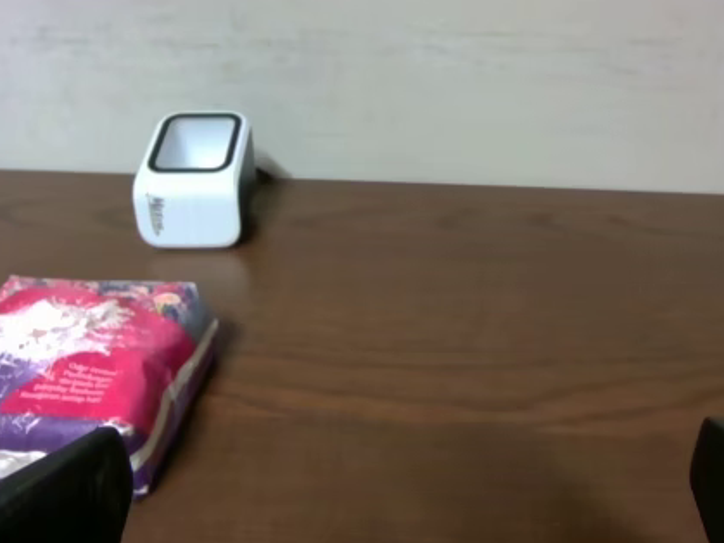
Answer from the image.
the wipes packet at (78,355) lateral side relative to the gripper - Left
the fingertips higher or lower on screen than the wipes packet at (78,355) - Lower
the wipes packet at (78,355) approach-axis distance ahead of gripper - 16 centimeters
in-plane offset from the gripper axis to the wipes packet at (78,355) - Left by 16 centimeters / down by 8 centimeters
